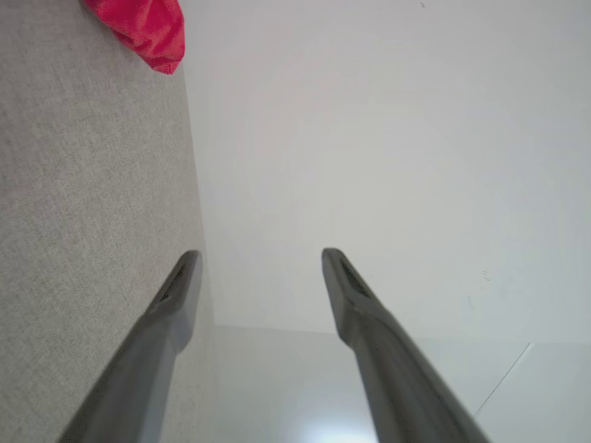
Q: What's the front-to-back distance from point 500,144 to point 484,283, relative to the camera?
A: 111 mm.
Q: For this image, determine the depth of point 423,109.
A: 430 mm.
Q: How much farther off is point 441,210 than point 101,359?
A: 305 mm.
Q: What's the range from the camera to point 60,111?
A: 143 mm.
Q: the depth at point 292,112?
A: 445 mm.
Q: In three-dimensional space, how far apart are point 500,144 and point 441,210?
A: 119 mm.
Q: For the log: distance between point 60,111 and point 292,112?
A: 340 mm.
